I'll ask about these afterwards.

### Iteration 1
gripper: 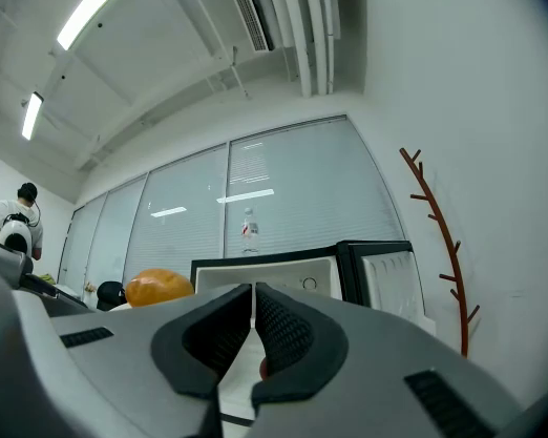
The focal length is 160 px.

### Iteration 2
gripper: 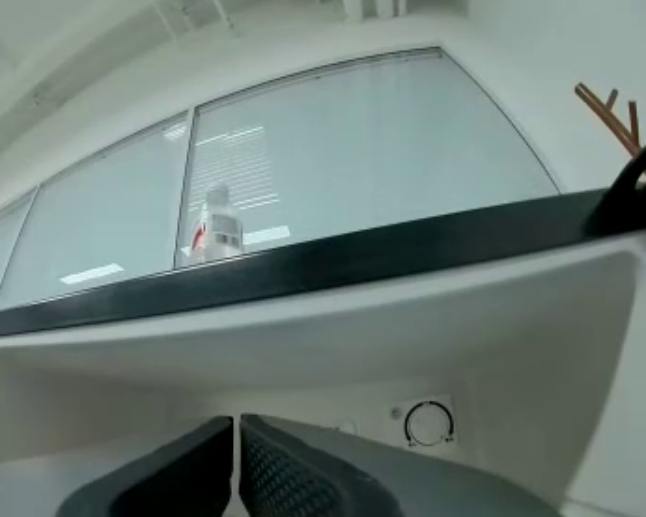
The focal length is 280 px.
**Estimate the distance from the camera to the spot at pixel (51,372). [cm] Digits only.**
13.8

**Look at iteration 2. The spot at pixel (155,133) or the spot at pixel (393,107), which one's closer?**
spot at pixel (393,107)

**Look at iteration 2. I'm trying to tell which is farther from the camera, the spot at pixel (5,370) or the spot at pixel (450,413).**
spot at pixel (450,413)

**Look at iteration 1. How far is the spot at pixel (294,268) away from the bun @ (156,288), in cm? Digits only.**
32.1

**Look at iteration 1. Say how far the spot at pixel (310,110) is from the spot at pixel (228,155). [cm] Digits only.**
84.3

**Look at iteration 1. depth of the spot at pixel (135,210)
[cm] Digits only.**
127.6

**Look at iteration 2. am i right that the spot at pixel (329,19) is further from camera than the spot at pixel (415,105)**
Yes.

